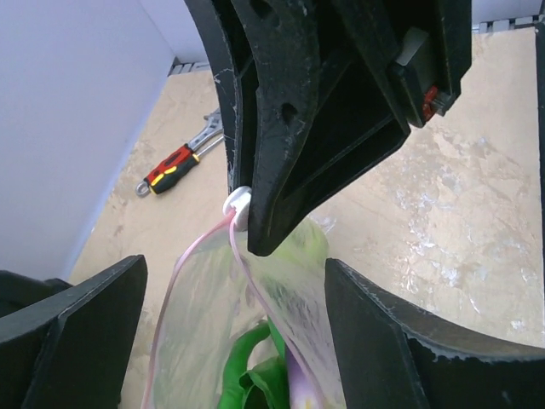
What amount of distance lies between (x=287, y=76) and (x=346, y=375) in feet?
0.283

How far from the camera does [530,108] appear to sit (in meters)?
0.500

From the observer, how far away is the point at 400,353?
0.241ft

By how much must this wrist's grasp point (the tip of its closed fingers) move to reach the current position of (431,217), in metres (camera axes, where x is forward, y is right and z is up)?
(0.328, 0.216, 0.008)

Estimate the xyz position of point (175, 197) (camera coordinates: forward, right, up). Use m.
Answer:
(0.652, -0.175, 0.013)

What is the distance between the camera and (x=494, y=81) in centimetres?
54.0

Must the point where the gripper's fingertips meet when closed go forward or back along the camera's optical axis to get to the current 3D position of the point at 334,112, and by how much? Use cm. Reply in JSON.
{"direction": "back", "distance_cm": 2.3}

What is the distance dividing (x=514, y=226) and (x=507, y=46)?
0.297 meters

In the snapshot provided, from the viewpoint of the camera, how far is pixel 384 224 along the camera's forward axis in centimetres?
49.2

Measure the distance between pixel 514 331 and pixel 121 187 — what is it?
2.190 feet

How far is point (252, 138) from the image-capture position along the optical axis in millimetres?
133

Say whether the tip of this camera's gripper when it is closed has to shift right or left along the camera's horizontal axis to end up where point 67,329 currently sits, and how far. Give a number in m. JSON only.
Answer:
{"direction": "left", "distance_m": 0.032}

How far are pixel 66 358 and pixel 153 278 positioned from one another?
1.731ft

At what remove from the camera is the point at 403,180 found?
1.686 ft

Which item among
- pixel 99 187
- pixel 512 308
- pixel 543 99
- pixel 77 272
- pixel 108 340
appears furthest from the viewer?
pixel 99 187

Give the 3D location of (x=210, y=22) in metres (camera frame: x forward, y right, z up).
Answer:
(0.103, -0.018, 0.052)

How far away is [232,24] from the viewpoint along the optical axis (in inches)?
4.00

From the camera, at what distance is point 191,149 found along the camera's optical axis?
679 mm

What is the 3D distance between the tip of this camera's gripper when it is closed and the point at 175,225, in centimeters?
49.6

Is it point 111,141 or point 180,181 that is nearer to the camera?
point 180,181

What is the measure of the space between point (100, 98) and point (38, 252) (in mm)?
318

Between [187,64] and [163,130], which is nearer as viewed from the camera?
[163,130]

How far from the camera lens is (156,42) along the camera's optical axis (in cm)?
83.7

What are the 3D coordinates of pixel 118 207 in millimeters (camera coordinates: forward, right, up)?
(696, -299, -6)

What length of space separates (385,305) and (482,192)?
1.440 feet

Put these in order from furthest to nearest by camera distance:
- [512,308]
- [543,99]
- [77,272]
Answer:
1. [77,272]
2. [543,99]
3. [512,308]

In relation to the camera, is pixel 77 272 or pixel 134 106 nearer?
pixel 77 272
